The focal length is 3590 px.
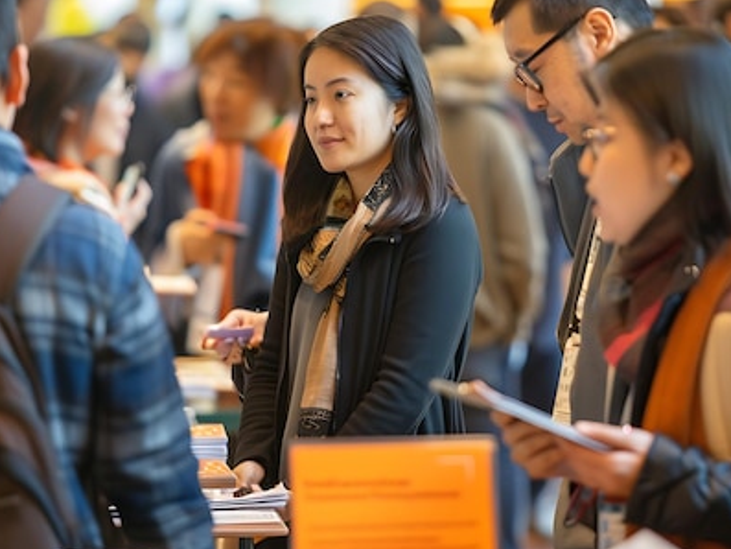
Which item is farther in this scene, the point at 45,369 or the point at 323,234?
the point at 323,234

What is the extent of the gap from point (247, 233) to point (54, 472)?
7108 mm

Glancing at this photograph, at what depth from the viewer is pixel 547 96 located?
6173 millimetres

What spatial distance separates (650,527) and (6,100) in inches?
40.5

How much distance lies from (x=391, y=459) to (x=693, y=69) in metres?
0.65

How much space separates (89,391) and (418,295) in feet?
5.57

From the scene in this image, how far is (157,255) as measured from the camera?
40.8ft

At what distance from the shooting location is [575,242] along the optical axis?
274 inches

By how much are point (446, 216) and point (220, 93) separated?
5649mm

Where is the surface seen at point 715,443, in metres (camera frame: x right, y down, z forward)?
(0.43, 0.21, 4.41)

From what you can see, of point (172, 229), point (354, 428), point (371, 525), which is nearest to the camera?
point (371, 525)

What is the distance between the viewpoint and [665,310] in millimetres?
4475

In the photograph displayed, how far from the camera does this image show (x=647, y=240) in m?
4.46

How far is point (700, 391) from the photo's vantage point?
14.5 feet

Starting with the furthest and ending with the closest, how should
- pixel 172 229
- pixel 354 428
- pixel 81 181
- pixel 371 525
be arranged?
1. pixel 172 229
2. pixel 81 181
3. pixel 354 428
4. pixel 371 525

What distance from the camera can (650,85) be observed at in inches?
174

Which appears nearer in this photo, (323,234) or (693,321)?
(693,321)

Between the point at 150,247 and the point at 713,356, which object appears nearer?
the point at 713,356

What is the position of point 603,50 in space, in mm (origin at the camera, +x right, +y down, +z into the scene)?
(409, -385, 6188)

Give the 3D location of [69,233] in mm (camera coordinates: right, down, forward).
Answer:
(-371, -52, 4489)

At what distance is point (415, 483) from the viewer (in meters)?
4.16

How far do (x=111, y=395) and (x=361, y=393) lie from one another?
1777mm

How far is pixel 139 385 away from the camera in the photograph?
457 cm
